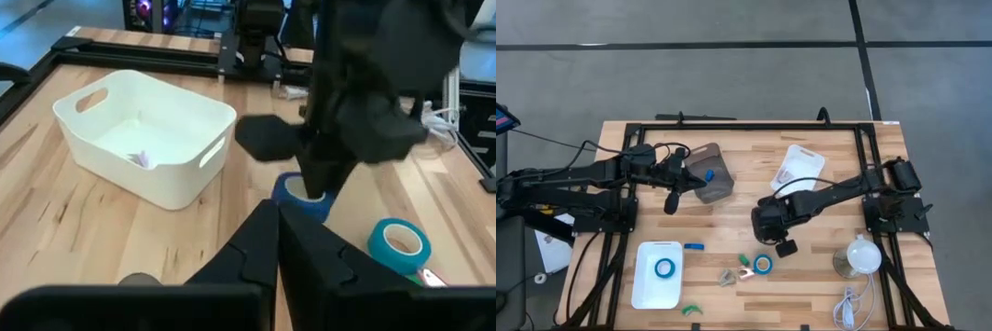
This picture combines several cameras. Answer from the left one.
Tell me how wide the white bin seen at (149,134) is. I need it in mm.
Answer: roughly 221mm
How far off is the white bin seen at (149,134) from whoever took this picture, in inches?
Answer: roughly 20.3in
